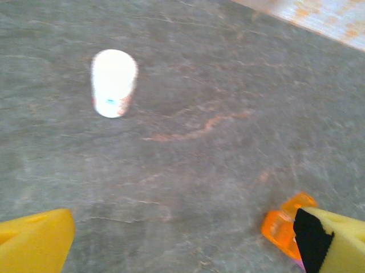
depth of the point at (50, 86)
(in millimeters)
About 273 millimeters from the camera.
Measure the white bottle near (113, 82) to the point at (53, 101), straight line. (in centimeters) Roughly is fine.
That's roughly 11 centimeters.
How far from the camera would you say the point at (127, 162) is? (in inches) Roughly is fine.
Roughly 11 inches from the viewpoint.
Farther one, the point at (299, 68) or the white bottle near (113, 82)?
the point at (299, 68)
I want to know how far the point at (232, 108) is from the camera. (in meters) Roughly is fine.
It's roughly 0.36 meters from the lens.
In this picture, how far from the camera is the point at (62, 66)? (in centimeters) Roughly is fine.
I'd estimate 29 centimeters.
